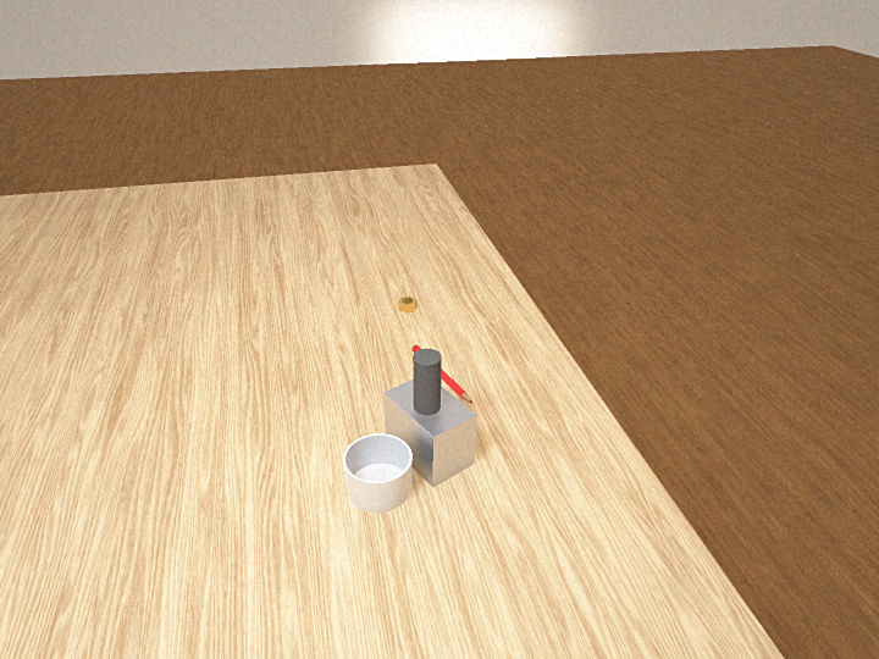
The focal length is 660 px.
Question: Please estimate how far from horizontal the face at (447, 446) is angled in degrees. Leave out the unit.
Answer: 90

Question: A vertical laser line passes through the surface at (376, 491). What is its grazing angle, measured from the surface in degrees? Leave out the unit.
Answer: 1

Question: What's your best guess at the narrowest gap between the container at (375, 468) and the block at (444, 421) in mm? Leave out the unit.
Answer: 8

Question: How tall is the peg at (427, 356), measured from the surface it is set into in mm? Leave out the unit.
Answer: 49

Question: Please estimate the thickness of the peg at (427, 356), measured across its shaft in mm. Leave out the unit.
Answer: 22

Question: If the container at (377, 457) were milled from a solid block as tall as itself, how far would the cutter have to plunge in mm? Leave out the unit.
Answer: 31

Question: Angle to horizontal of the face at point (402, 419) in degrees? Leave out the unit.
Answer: 89

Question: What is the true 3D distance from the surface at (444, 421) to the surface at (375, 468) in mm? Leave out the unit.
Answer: 76

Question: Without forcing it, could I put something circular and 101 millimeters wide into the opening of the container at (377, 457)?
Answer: no

